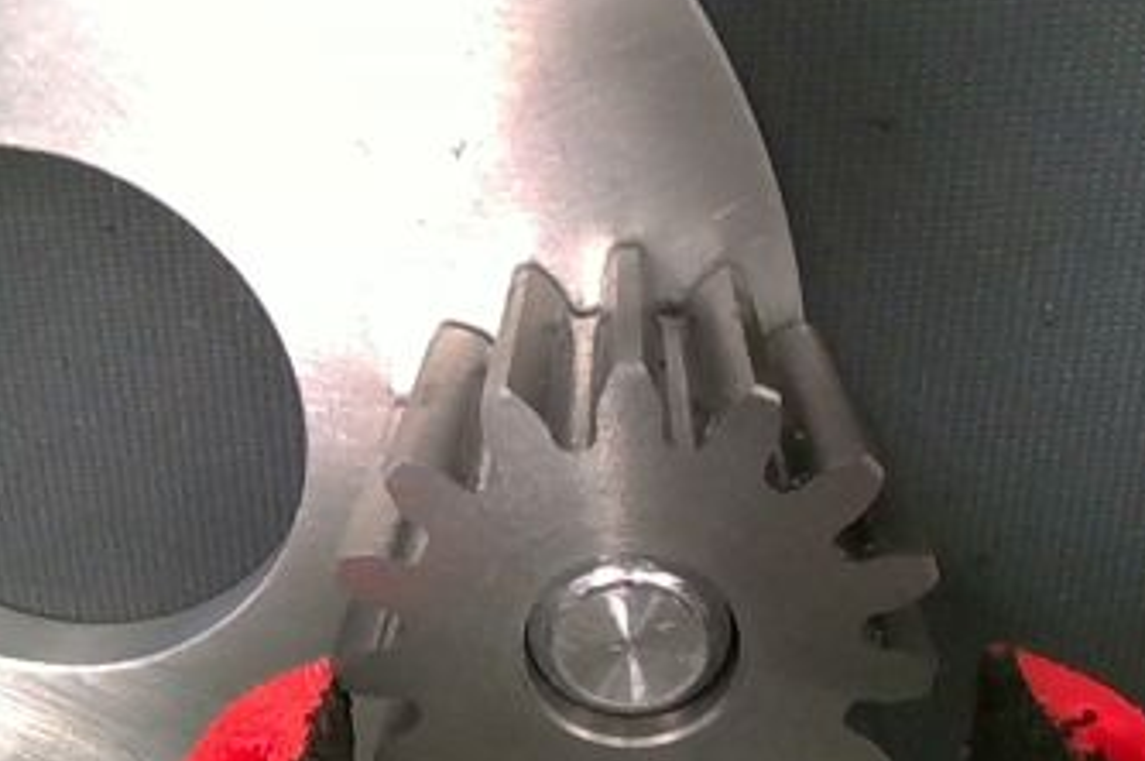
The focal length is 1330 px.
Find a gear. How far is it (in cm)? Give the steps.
Location: (618, 587)
Endpoints: (388, 471), (926, 686)
Apparent span = √((926 - 388)² + (686 - 471)²) = 579 px
Real span ≈ 3.9 cm
Depth = focal length · real span / apparent span = 1330 · 3.9 / 579 = 9.0 cm
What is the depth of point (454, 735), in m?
0.093
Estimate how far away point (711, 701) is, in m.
0.092
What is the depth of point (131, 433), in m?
0.121
